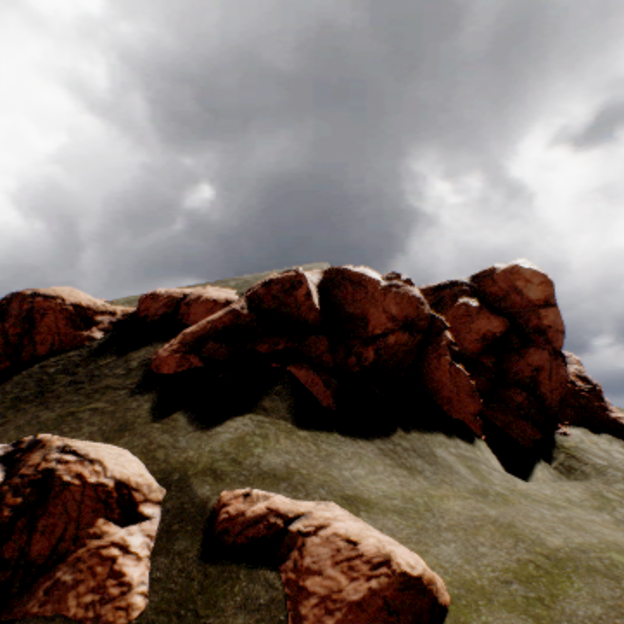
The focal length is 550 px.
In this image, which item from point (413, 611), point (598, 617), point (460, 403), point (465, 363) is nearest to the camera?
point (413, 611)

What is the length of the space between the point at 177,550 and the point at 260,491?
203 cm

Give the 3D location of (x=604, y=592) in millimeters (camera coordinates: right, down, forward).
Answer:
(5844, 5635, 10312)

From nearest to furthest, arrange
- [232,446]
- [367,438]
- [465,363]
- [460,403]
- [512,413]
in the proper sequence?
[232,446] → [367,438] → [460,403] → [512,413] → [465,363]

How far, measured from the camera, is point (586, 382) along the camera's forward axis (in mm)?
28916

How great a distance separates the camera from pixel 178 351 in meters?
18.1

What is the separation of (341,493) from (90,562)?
5.42m

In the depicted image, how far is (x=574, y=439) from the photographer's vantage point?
2383 centimetres

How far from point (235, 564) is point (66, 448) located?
16.1 feet

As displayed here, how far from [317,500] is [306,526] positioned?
58.9 inches

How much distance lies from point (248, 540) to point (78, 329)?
1596 centimetres

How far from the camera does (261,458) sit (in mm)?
13108

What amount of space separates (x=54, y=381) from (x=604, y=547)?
1787 cm

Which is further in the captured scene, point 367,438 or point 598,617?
point 367,438

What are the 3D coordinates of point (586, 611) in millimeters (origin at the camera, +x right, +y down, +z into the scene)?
(5164, 5647, 9637)

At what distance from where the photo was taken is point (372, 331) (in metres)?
18.7

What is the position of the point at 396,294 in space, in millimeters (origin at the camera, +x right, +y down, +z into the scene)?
(2943, -432, 19452)

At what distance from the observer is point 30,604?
958 cm

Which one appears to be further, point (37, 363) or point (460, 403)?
point (37, 363)

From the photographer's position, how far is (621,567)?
1146 cm

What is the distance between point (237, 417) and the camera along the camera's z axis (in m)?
15.0

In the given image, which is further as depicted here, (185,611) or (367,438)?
(367,438)

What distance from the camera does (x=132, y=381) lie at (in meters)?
17.9
